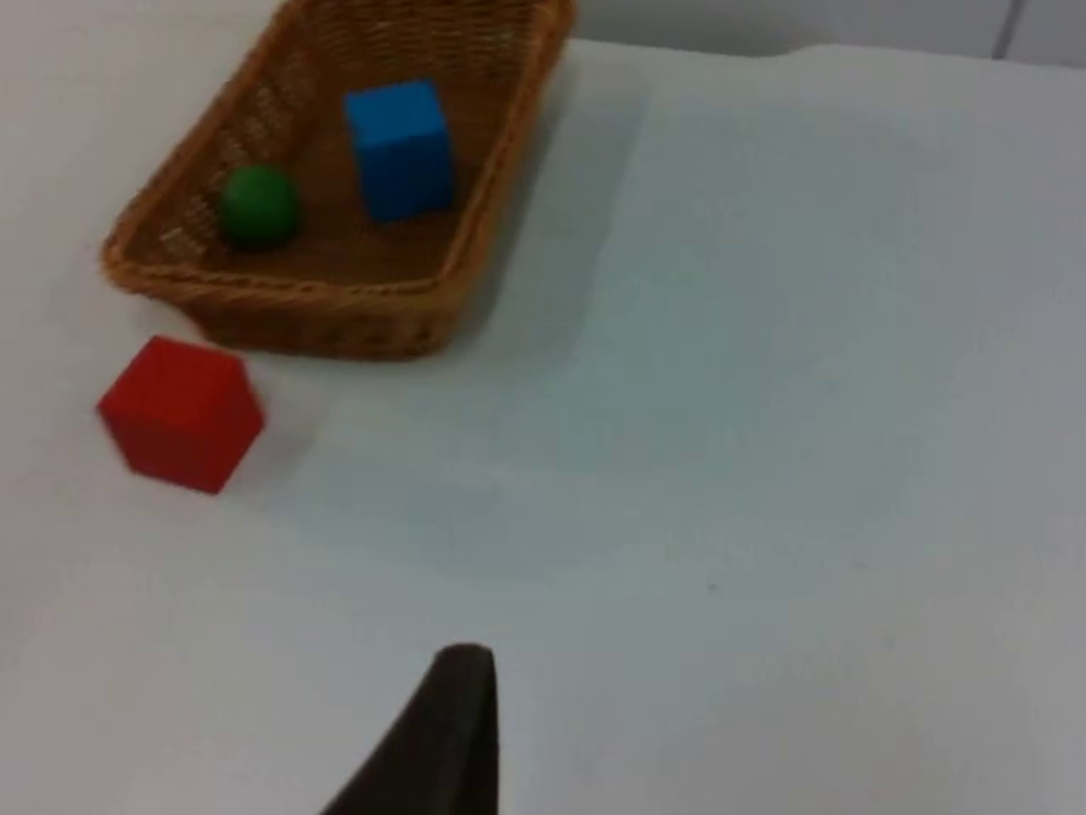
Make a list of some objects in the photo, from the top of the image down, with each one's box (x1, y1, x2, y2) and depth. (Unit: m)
- brown wicker basket: [102, 0, 574, 358], 0.481 m
- blue cube: [344, 82, 453, 221], 0.552 m
- green ball: [219, 165, 302, 250], 0.555 m
- red cube: [98, 336, 263, 494], 0.459 m

